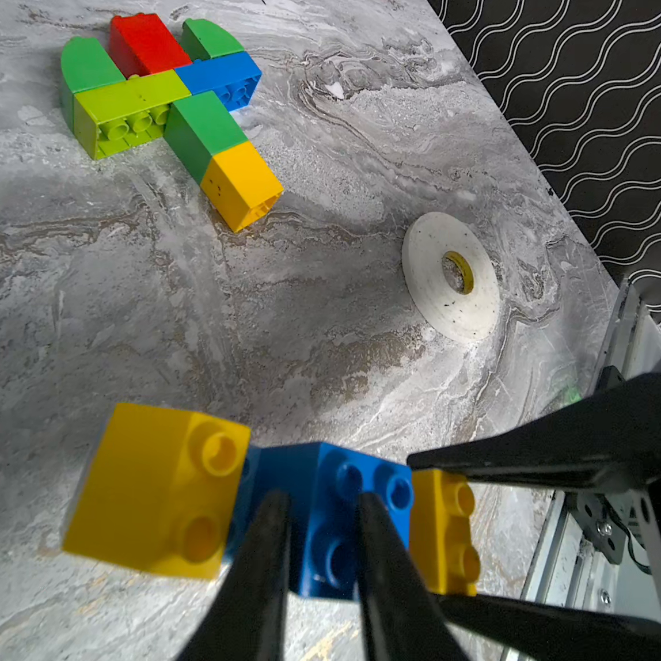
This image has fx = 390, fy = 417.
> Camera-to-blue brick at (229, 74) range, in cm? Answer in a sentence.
The blue brick at (229, 74) has a depth from the camera of 26.6 cm.
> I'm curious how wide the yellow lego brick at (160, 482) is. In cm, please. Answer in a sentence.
Edge to edge, the yellow lego brick at (160, 482) spans 3.6 cm.
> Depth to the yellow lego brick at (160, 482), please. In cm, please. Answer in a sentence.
The distance between the lens and the yellow lego brick at (160, 482) is 8.9 cm.
